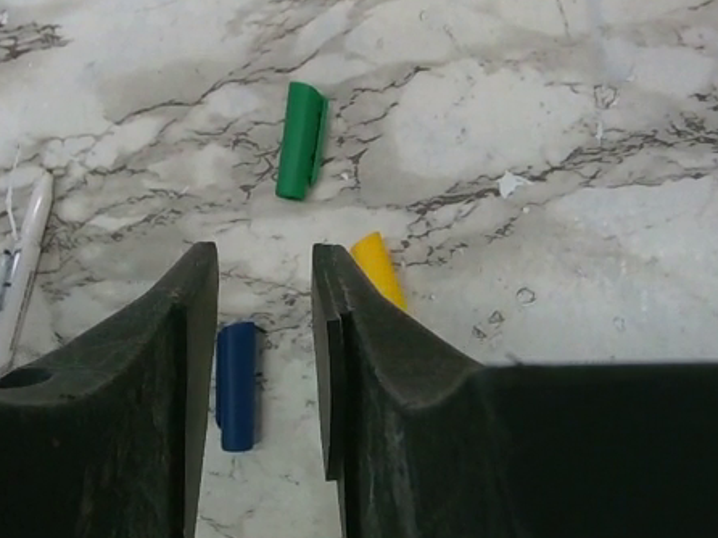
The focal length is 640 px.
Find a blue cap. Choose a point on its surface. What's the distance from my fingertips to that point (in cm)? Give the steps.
Where the fingertips would meet: pixel (265, 256), depth ~ 14.9 cm
Blue cap: pixel (239, 387), depth ~ 21.0 cm
Ahead = object depth - fingertip depth = 21.0 - 14.9 = 6.1 cm
Right of the fingertips ~ -1.1 cm
Down from the fingertips ~ 5.1 cm
Straight-line distance = sqrt(ahead**2 + right**2 + down**2) = sqrt(6.1**2 + (-1.1)**2 + 5.1**2) = 8.0 cm
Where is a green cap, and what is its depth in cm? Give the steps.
Position in the image: (300, 142)
Edge pixels: (296, 200), (310, 85)
Span in the image = sqrt((310 - 296)**2 + (200 - 85)**2) = 116 px
Actual span ~ 4.1 cm
Distance = focal length * actual span / span in the image = 640 * 4.1 / 116 = 22.6 cm
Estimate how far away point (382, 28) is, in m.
0.236
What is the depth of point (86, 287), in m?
0.242
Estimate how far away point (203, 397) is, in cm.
11.9
